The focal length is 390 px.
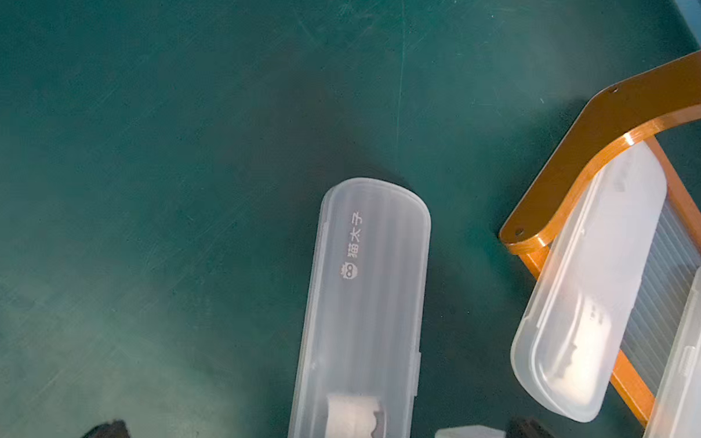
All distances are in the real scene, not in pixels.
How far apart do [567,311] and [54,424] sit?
0.296m

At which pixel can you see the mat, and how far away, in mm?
(69, 191), 183 mm

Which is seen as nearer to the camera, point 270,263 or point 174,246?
point 174,246

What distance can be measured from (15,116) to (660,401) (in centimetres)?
46.1

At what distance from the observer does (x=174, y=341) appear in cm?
20.0

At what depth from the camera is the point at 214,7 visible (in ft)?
0.711

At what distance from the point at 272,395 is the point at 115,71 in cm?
18.6

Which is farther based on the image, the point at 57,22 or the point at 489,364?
the point at 489,364

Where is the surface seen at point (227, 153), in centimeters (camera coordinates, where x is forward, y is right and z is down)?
(21.6, -7.1, -3.5)

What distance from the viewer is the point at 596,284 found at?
286mm

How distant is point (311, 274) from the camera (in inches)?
8.56

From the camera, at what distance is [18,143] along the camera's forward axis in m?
0.175

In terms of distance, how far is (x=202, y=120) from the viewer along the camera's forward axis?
21.1cm

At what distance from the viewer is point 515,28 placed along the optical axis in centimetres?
32.0

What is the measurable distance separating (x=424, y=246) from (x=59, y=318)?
0.608 feet

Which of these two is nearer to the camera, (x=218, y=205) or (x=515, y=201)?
(x=218, y=205)

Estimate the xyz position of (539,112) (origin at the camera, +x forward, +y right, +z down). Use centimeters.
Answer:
(32.6, 15.2, -8.1)

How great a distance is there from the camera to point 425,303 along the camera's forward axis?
271 millimetres
